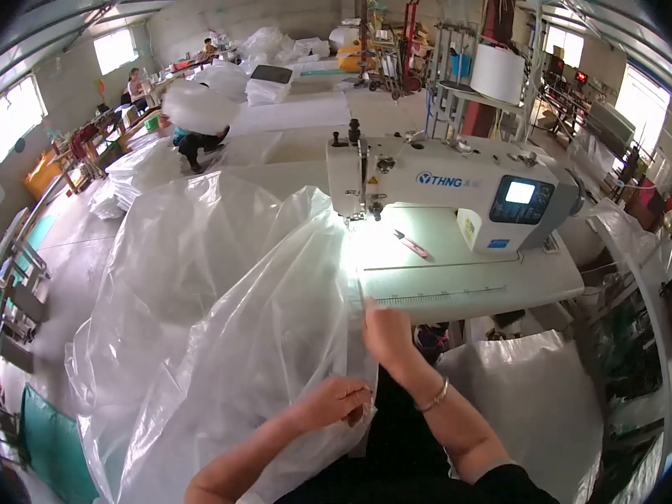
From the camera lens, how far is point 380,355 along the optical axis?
355 millimetres

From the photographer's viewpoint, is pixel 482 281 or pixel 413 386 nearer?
pixel 413 386

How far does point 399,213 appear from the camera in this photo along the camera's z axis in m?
0.608

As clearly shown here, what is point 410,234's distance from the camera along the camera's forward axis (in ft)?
1.842

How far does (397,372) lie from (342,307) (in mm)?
136

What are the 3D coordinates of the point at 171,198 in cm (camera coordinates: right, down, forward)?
(-44.3, -14.5, 58.3)

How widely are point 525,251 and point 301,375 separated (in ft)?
1.904

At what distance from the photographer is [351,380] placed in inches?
13.28

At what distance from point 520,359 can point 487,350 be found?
0.446 feet

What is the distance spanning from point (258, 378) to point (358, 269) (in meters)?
0.284

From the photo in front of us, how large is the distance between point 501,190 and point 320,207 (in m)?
0.374

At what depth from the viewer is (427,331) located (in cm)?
61.9

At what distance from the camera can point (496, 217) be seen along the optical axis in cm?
41.9

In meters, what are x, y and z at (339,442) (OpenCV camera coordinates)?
(0.007, 0.288, 0.311)

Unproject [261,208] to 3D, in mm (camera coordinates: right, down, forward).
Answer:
(-174, -102, 584)

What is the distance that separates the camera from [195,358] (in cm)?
33.2

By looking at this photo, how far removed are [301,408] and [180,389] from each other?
0.203 m

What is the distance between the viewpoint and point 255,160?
2.058 metres

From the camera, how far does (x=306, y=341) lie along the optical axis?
0.410 metres

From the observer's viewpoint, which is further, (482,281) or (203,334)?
(482,281)
